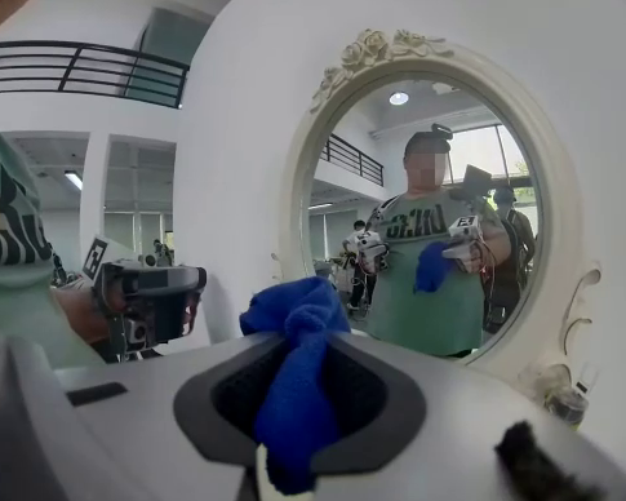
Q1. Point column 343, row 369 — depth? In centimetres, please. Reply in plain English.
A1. From where the picture was taken, point column 343, row 369 is about 8.2 centimetres away.

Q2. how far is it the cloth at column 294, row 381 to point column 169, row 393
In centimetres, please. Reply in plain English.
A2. A string stretched from the cloth at column 294, row 381 to point column 169, row 393 would measure 5.4 centimetres.

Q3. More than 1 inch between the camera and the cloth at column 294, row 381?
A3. yes

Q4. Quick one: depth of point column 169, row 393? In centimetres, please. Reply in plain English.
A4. In camera coordinates, point column 169, row 393 has a depth of 4.4 centimetres.

